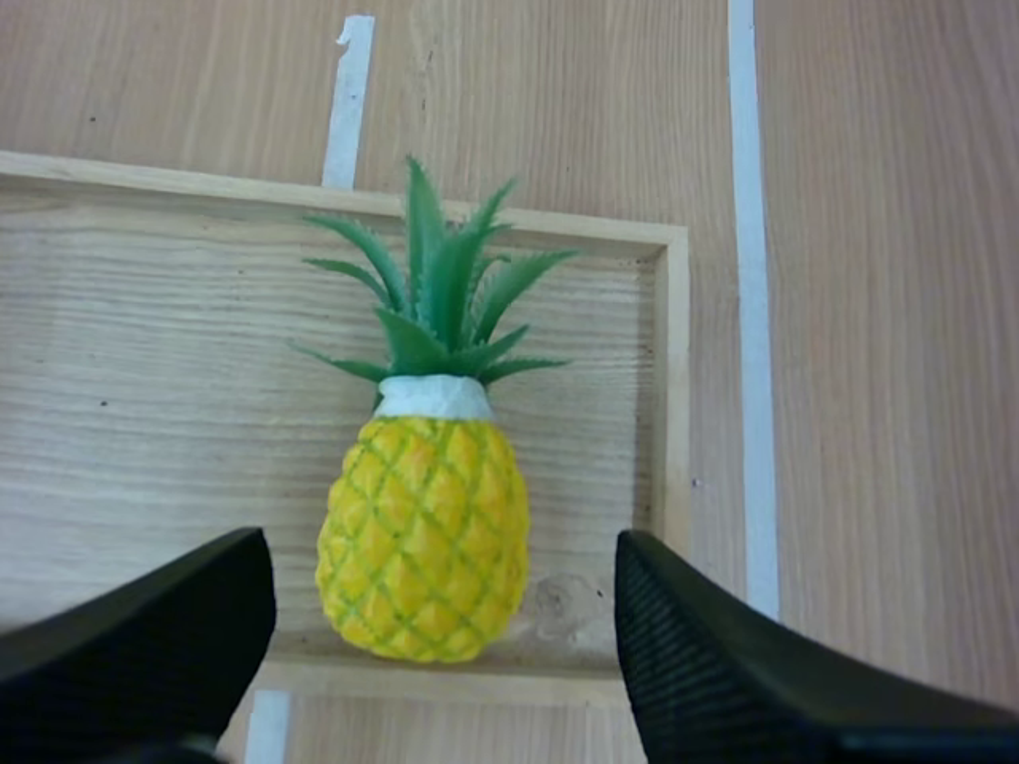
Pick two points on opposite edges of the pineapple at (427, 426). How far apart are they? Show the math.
Real size: about 11.7 cm
Opposite edges: (410, 659), (443, 211)
Apparent size = sqrt((443 - 410)^2 + (659 - 211)^2) = 449 px
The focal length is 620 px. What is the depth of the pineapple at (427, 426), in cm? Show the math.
Distance from the camera = focal length * real size / apparent size = 620 * 11.7 / 449 = 16.2 cm
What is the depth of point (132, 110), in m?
0.234
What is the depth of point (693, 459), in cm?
22.4
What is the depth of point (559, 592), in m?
0.202
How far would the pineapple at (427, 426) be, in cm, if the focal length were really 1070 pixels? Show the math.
Distance from the camera = focal length * real size / apparent size = 1070 * 11.7 / 449 = 27.9 cm
